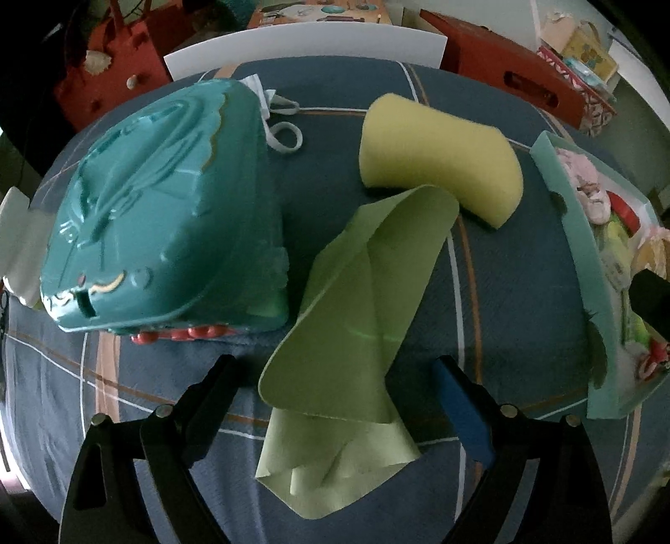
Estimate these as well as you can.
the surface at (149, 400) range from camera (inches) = 3.5
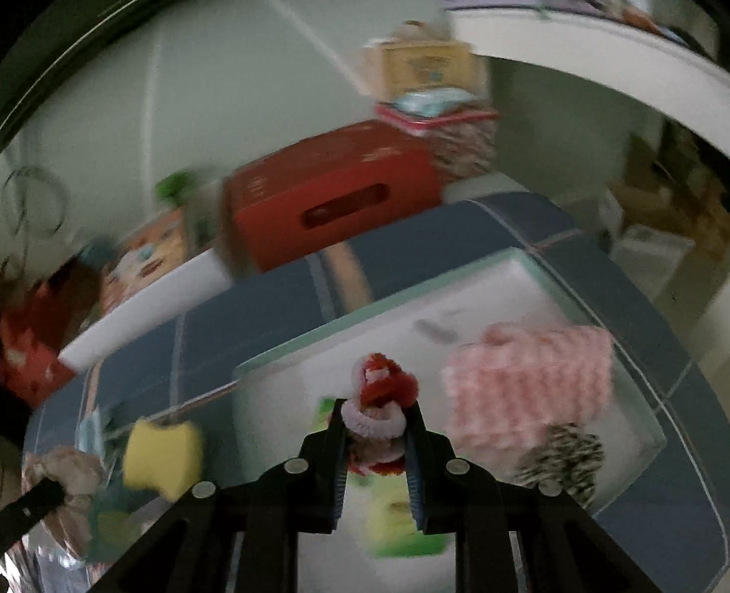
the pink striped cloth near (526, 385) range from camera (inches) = 7.5
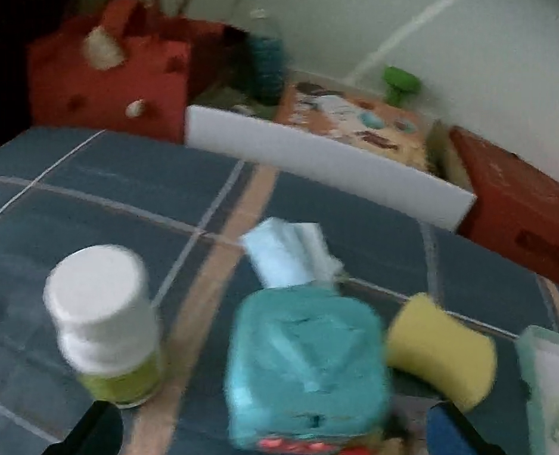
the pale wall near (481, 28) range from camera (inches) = 21.8
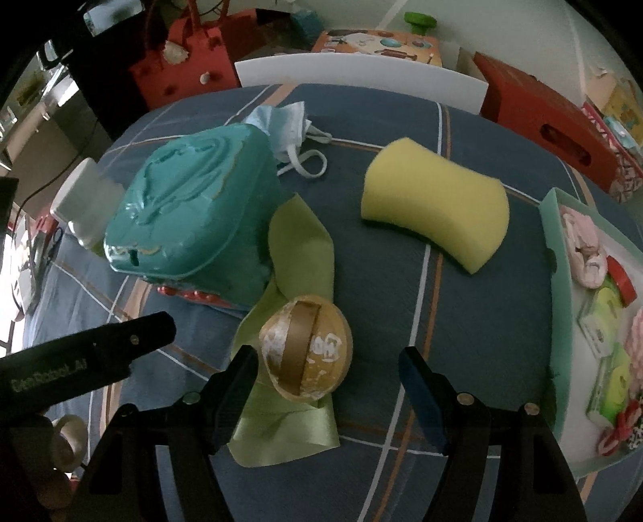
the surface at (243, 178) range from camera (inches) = 3.2
